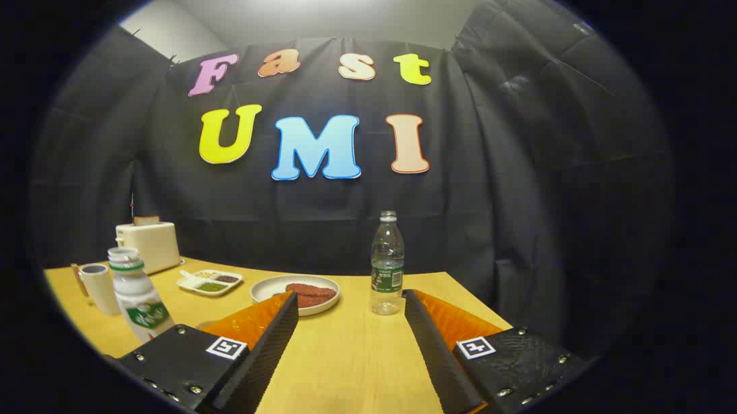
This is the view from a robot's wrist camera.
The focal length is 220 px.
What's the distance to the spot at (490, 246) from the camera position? around 30.7 inches
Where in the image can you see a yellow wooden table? (337, 362)
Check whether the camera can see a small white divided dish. yep
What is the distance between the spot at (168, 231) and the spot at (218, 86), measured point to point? around 35.9 inches
